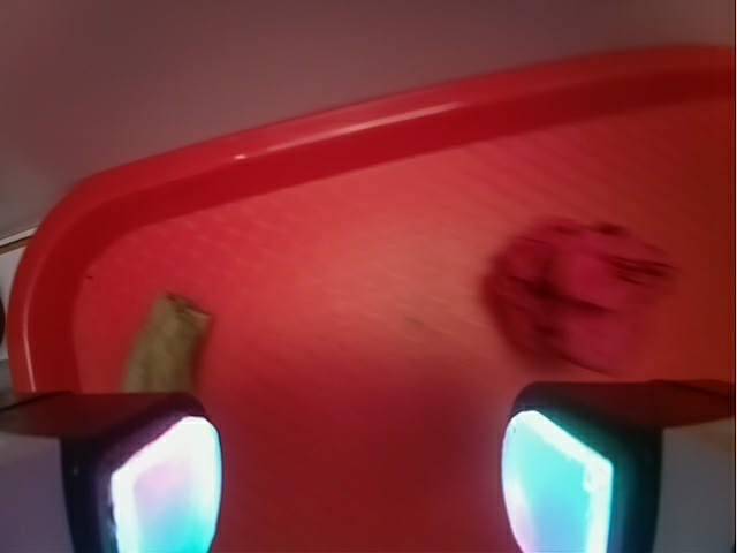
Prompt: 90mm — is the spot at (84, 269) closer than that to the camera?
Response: Nope.

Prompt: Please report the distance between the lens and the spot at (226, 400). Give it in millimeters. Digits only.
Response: 161

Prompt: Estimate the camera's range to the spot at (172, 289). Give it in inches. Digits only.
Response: 7

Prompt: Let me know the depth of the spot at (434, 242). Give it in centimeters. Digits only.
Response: 16

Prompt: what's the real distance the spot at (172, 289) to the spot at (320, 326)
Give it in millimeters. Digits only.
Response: 69

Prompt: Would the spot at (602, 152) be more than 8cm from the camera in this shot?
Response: Yep.

